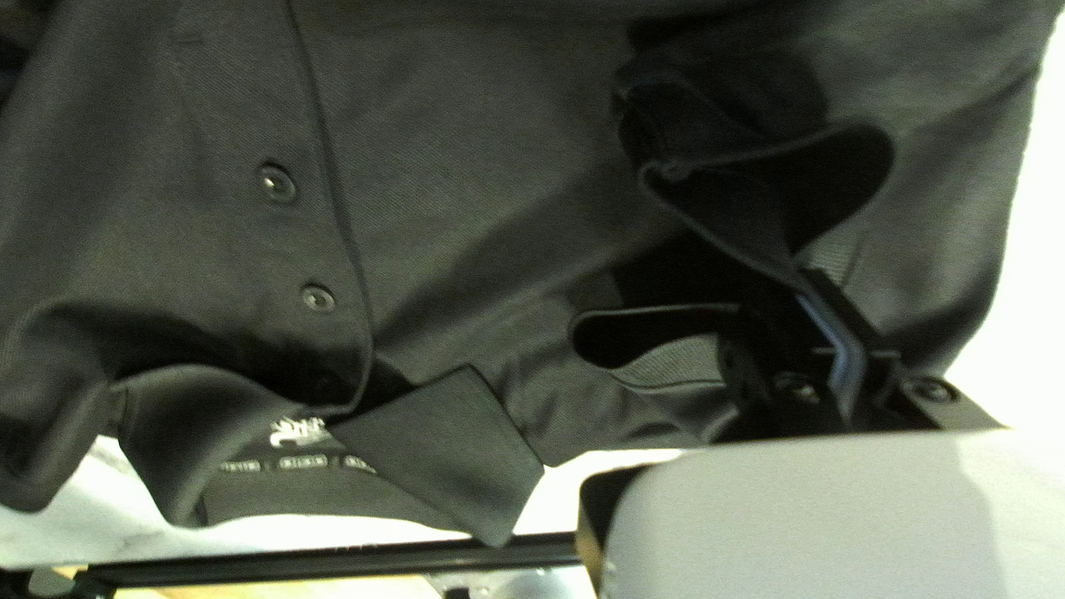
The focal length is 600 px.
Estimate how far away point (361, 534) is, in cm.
36.9
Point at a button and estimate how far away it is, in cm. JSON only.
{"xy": [279, 188], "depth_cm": 17.8}
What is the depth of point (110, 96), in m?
0.150
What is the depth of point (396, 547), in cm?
37.8
